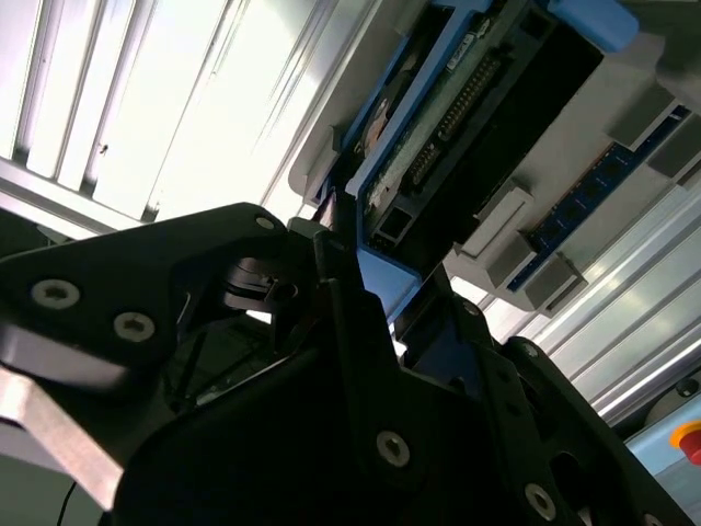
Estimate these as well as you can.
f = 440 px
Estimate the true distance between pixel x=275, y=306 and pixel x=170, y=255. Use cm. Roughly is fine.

3 cm

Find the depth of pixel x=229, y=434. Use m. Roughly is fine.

0.07 m

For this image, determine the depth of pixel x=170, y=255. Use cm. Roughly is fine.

9 cm

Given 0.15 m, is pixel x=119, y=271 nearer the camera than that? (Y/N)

Y

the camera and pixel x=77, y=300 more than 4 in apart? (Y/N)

N

